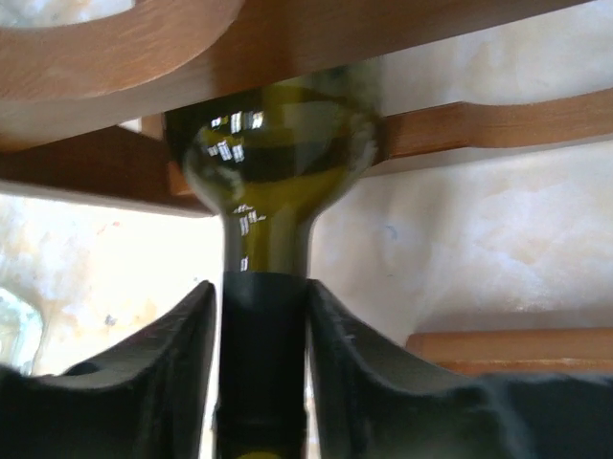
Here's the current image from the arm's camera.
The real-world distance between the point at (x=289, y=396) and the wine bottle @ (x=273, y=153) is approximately 6.9 centimetres.
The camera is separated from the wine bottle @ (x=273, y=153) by 11.8 centimetres.
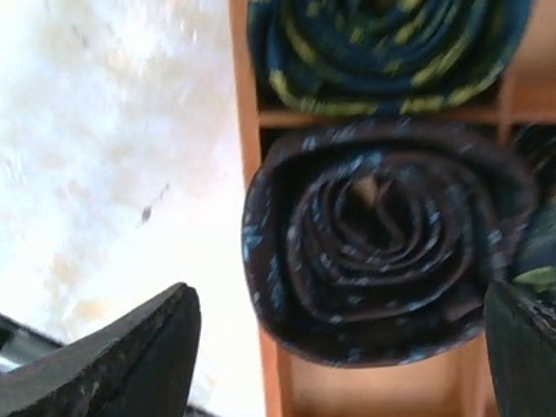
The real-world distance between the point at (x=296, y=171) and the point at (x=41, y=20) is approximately 12.5 centimetres.
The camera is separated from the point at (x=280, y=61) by 19.1 centimetres.
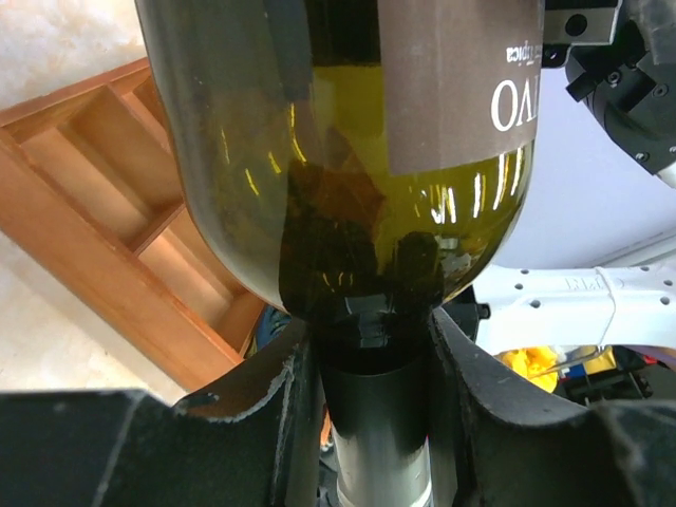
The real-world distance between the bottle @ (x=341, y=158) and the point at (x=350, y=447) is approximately 8.0 centimetres.
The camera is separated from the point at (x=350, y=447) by 11.9 centimetres.
